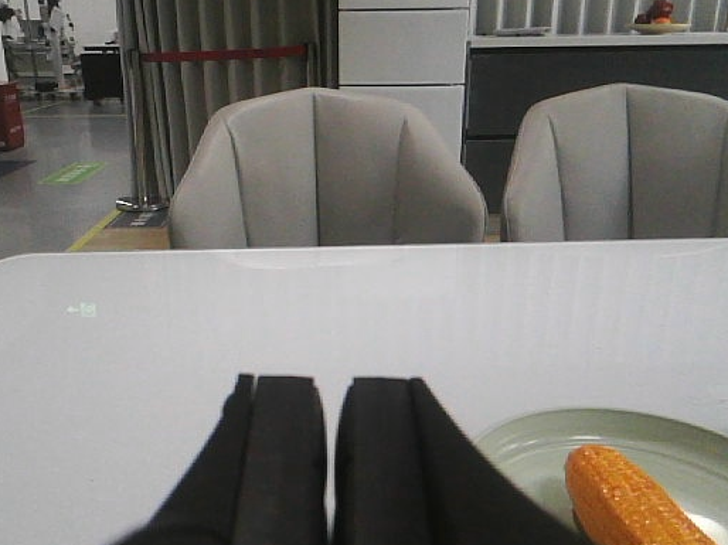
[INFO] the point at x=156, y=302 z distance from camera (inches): 27.3
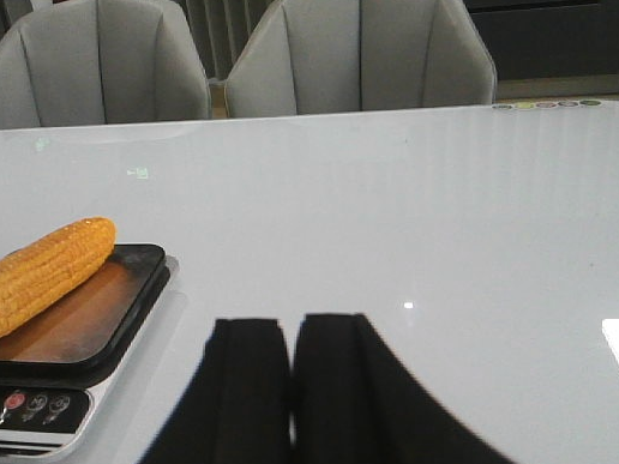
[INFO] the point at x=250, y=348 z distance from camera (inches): 4.3
